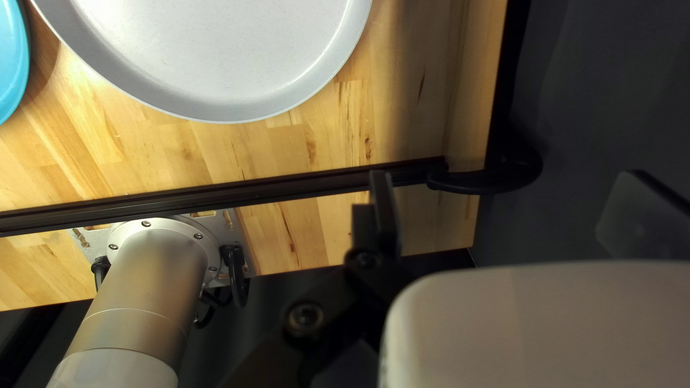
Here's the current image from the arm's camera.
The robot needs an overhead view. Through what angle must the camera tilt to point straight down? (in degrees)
38
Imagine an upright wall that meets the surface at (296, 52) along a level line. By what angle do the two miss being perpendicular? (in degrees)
3
